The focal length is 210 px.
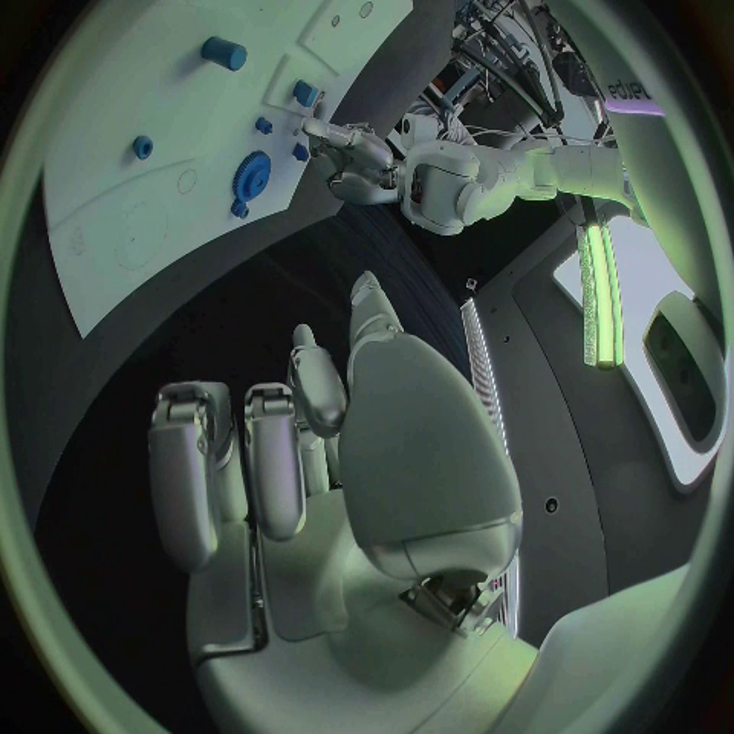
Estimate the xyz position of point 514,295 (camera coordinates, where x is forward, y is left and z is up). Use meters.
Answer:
(1.940, -1.776, 0.662)

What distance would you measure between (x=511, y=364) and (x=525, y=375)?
7.23 inches

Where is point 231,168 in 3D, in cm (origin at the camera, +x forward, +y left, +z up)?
(17.3, 15.5, 19.1)

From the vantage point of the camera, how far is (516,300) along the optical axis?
1895 millimetres

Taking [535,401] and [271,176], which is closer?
[271,176]

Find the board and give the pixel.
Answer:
(138,230)

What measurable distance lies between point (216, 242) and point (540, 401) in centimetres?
191.7

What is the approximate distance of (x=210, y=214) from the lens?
19.4 centimetres

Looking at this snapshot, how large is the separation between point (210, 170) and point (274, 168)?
4.96 inches

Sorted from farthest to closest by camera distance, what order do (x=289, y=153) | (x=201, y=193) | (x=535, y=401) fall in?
(x=535, y=401) > (x=289, y=153) > (x=201, y=193)

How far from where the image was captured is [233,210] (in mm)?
224

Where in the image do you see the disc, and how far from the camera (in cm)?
(251,172), 19.5 cm

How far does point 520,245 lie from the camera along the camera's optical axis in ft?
6.916

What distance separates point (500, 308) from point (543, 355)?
0.827 m

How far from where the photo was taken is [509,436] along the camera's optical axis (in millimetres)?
1308

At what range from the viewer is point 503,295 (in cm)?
208.9

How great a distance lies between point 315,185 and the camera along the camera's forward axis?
1.390 ft

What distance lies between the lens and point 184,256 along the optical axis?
0.670 ft

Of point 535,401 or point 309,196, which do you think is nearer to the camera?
point 309,196
